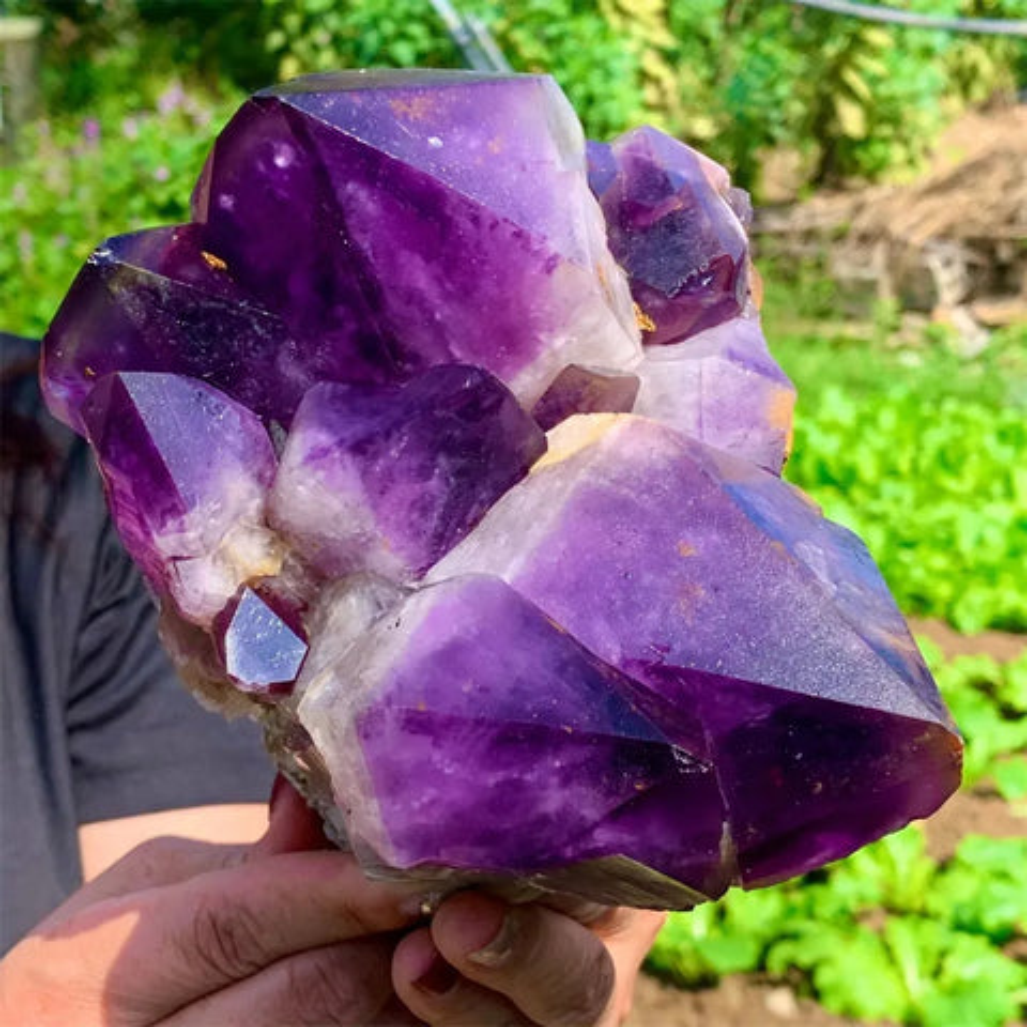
Roughly how long would you say the amethyst crystal point at pixel (x=734, y=625) is? Round it.
I'd say 0.10 m.
Looking at the purple amethyst cluster at pixel (x=493, y=501), how wide is it? Round it.
About 0.14 m across.
Can you tell how far the purple amethyst cluster at pixel (x=493, y=501) is from the camera? Round it.
Somewhere near 0.42 m.
For the log: distance between the amethyst crystal point at pixel (x=734, y=625) and the purple amethyst cluster at pixel (x=493, y=501)? Round it.
That's roughly 0.06 m.
